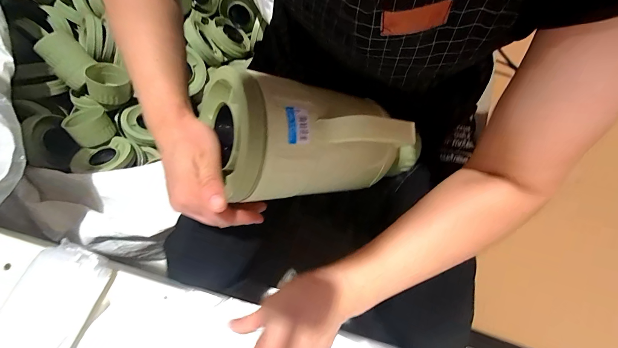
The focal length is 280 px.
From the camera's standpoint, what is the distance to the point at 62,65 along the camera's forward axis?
739 mm

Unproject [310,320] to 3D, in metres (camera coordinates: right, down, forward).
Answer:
(0.002, 0.137, 0.265)

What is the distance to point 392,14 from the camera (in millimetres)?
224

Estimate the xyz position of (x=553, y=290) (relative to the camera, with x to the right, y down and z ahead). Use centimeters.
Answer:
(38.2, 18.2, 44.2)

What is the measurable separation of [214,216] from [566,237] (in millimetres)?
546

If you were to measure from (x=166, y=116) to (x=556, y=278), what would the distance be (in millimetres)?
603

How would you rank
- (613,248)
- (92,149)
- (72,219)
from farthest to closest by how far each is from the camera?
1. (92,149)
2. (72,219)
3. (613,248)

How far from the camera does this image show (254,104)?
0.789 ft

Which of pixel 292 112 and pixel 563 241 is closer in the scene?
pixel 292 112

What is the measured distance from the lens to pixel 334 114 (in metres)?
0.302

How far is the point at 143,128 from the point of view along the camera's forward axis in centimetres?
77.3

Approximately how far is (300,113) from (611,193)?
0.497 metres

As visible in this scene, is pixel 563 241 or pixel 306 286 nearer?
pixel 306 286

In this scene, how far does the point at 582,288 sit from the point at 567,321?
5.2cm

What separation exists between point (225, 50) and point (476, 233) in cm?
86.0

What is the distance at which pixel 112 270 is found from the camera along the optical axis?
0.379 m

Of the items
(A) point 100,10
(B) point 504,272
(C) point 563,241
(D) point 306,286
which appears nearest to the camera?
(D) point 306,286

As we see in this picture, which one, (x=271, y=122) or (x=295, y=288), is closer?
(x=271, y=122)

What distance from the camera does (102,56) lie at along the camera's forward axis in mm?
780

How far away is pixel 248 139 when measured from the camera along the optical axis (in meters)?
0.236

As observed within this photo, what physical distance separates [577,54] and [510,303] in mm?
458

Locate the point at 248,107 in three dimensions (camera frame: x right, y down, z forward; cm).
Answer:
(-5.1, -5.6, 23.7)

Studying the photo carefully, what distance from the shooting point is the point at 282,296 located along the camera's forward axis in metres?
0.286
